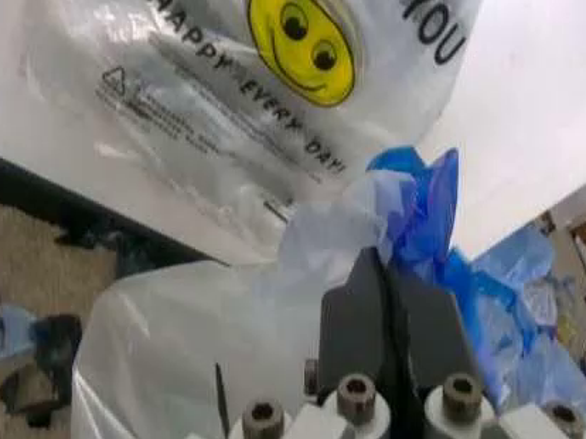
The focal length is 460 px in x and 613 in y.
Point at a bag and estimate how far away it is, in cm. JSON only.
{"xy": [244, 63], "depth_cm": 37.2}
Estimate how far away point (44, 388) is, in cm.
47.4
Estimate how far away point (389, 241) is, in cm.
13.7
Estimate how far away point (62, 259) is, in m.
0.54
